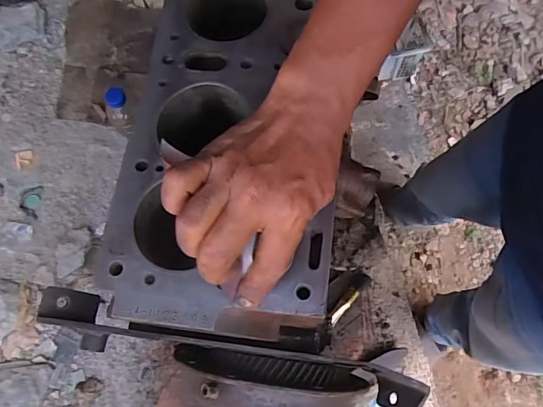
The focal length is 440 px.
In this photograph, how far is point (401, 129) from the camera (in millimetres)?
1480

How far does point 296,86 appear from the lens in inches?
11.64

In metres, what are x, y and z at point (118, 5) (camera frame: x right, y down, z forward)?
(-0.338, -0.439, 0.979)

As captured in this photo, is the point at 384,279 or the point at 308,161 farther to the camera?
the point at 384,279

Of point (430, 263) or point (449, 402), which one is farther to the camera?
point (430, 263)

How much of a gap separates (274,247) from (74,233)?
733 mm

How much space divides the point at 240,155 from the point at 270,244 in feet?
0.197

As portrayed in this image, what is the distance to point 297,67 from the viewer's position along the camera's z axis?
29.5cm

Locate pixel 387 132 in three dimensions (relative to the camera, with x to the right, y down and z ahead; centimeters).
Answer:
(38.7, -23.7, 146.9)

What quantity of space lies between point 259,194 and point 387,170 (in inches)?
47.68

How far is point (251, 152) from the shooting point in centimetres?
28.4

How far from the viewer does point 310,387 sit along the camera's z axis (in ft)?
1.494

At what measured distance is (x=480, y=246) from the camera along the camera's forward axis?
1.384m

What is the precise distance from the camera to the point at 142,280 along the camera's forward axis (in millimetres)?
335

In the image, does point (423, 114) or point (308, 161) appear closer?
point (308, 161)

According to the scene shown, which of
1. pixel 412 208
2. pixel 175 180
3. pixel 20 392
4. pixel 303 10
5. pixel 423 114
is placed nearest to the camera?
pixel 175 180

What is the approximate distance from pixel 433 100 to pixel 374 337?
42.89 inches

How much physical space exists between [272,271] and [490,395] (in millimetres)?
1172

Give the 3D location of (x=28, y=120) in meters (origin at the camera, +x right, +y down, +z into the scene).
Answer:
(-0.511, -0.175, 0.931)

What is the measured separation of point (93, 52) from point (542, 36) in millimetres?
1696

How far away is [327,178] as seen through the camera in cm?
28.9

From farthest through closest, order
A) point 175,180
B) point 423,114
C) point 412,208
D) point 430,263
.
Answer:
point 423,114, point 430,263, point 412,208, point 175,180

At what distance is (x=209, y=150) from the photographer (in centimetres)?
29.2
